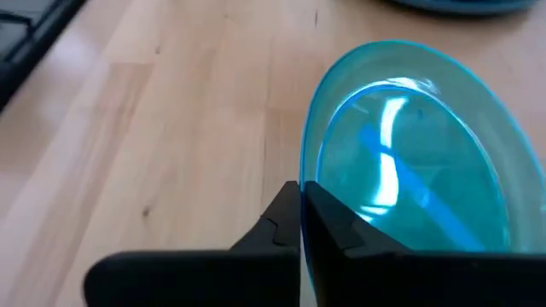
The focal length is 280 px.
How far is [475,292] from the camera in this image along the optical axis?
3.6 cm

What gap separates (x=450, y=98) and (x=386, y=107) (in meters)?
0.045

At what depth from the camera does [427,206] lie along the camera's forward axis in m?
0.139

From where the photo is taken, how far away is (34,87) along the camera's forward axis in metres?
0.203

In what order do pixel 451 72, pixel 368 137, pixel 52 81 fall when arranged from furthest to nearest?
pixel 52 81
pixel 451 72
pixel 368 137

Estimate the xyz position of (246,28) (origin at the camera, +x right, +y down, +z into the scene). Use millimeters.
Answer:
(-24, -116, 254)

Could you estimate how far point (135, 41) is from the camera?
0.238 meters

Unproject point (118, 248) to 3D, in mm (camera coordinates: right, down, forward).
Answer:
(-80, 48, 142)

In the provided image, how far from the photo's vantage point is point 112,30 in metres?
0.246

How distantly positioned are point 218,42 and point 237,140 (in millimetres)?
109

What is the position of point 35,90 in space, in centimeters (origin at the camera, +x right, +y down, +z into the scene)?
(-17.4, -4.7, 20.1)

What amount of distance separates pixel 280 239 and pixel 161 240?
104mm

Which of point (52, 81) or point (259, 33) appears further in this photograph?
point (259, 33)

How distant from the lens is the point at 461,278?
0.115ft

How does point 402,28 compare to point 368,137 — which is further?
point 402,28

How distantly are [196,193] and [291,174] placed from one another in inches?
2.25

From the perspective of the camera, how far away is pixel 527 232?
150mm

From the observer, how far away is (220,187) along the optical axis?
0.536 ft

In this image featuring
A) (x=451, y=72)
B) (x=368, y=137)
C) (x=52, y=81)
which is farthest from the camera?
(x=52, y=81)

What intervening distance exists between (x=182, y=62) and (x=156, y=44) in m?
0.035

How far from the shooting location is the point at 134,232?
0.146 m

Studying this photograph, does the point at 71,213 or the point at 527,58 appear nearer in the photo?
the point at 71,213

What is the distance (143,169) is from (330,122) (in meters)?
0.114
